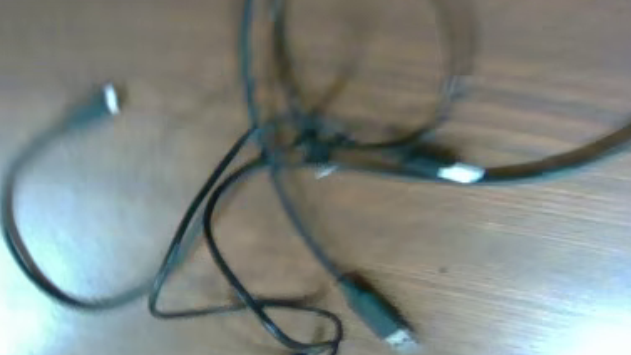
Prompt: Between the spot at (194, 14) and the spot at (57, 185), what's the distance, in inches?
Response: 4.7 inches

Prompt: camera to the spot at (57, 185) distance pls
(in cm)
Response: 28.2 centimetres

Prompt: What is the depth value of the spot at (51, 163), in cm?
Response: 28.0 centimetres

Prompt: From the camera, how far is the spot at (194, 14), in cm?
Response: 25.0 centimetres

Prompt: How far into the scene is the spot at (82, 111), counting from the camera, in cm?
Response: 27.0 centimetres

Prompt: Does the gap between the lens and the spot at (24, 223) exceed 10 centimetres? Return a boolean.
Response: true

